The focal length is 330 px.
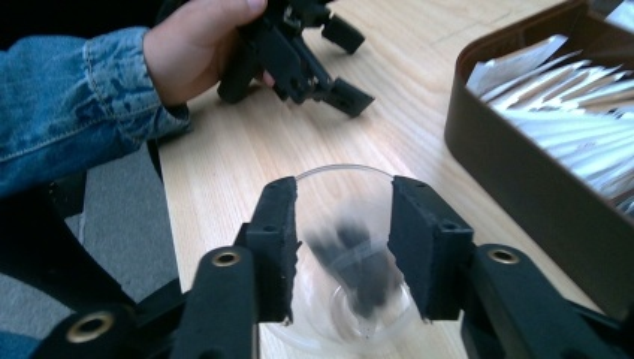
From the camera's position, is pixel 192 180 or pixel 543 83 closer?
pixel 543 83

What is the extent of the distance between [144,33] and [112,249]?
1.102 meters

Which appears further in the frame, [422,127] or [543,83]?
[422,127]

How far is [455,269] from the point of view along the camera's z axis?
7.5cm

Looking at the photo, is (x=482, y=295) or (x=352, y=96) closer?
(x=482, y=295)

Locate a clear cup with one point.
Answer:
[346,255]

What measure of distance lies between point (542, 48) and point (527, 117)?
73 mm

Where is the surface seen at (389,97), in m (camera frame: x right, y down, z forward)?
(0.066, -0.073, 0.293)

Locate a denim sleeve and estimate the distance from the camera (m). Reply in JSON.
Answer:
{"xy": [75, 105], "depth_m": 0.243}

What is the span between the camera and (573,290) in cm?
17.6

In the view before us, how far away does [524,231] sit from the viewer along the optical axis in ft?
0.653

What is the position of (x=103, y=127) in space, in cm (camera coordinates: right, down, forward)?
(-17.1, -4.1, 26.0)

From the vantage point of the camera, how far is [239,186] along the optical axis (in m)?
0.266

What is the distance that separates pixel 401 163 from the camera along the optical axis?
248 millimetres

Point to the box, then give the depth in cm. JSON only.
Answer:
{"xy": [524, 172], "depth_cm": 17.7}

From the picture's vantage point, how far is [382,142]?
26.4 centimetres

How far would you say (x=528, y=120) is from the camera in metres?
0.184

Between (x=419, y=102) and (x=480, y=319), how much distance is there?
24.1 cm

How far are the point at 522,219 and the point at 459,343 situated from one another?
8.3 cm

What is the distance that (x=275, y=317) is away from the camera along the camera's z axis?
77 millimetres
